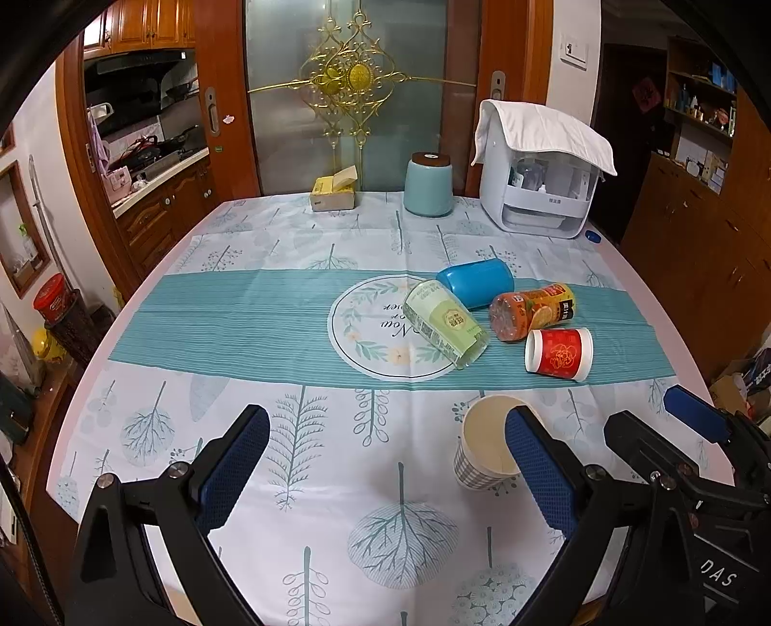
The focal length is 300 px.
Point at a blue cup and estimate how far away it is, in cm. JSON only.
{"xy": [475, 283], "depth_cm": 39.4}
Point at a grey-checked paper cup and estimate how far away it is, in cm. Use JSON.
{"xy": [483, 463], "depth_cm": 19.5}
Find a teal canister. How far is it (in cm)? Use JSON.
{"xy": [429, 170], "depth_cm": 56.1}
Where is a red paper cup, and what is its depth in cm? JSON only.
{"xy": [563, 353], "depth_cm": 30.5}
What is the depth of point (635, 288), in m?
0.491
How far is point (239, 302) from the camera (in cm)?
43.2
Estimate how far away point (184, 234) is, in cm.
142.0
